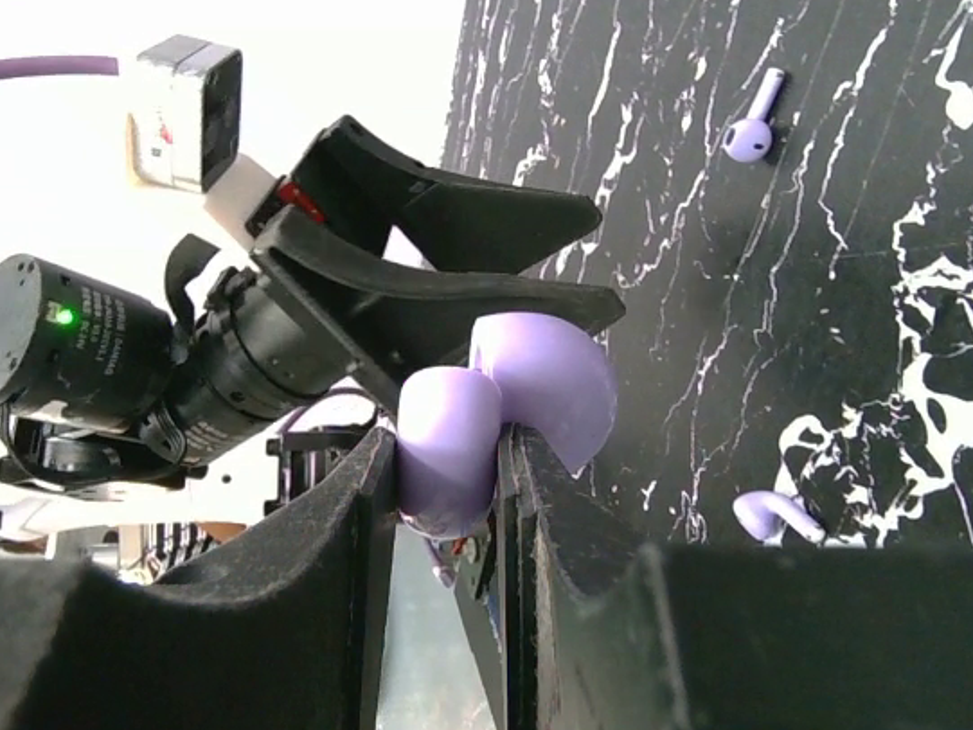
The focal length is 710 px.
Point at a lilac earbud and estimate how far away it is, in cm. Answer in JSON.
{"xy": [763, 513], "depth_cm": 23.7}
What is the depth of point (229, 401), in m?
0.285
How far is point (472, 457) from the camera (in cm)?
13.1
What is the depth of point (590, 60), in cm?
39.7
